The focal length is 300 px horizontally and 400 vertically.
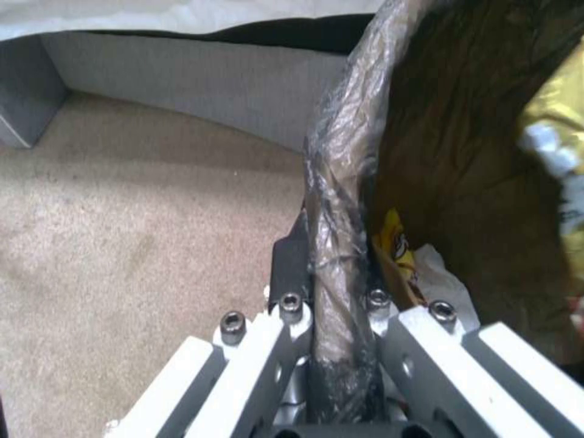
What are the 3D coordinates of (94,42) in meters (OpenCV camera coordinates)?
(-0.384, -0.265, 0.570)

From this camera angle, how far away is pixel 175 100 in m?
0.63

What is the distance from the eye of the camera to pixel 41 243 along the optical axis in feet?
1.69

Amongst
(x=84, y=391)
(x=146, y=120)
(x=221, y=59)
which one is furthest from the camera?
(x=146, y=120)

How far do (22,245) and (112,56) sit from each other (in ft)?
1.02

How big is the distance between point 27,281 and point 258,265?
1.262 ft

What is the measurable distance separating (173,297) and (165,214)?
130 mm

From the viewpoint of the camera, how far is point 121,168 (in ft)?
1.93

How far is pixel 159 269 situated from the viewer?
50.3cm

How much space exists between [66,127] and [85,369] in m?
0.42

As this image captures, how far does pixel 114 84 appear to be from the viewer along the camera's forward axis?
0.64 metres

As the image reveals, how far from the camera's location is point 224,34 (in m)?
0.45

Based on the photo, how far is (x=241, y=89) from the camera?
56.3 centimetres

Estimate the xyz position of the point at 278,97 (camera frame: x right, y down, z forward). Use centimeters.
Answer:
(-2.3, -17.4, 54.4)

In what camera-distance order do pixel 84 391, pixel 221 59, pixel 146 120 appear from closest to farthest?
pixel 84 391
pixel 221 59
pixel 146 120

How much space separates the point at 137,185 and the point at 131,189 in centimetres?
1.2

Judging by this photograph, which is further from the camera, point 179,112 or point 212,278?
point 179,112

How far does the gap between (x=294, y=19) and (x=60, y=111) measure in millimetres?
566

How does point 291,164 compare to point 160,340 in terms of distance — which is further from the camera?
point 291,164

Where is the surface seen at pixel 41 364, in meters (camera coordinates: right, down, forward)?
(-0.369, 0.158, 0.432)

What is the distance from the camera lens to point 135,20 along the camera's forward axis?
1.334 ft

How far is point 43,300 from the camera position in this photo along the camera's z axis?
1.547 feet
